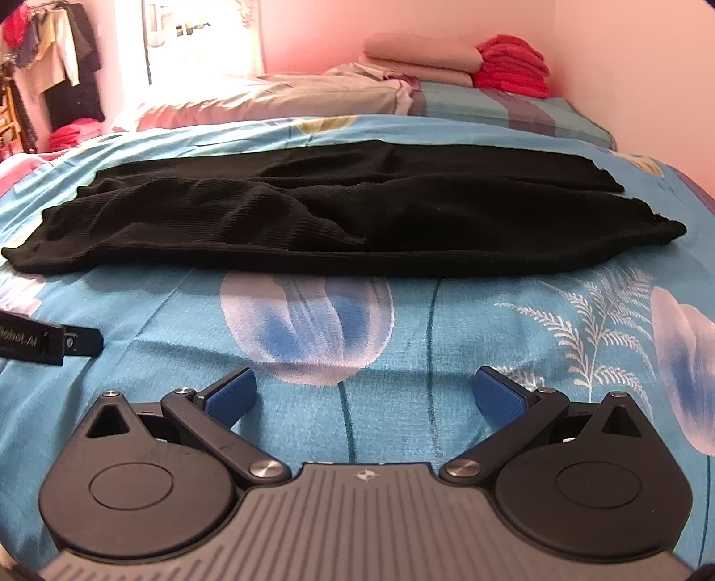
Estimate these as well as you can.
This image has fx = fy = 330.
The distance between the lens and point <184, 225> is 25 cm.
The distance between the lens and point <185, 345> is 16 cm.
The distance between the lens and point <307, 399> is 14 cm.
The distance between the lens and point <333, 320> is 18 cm.
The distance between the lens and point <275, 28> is 120 cm.
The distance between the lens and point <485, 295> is 19 cm.
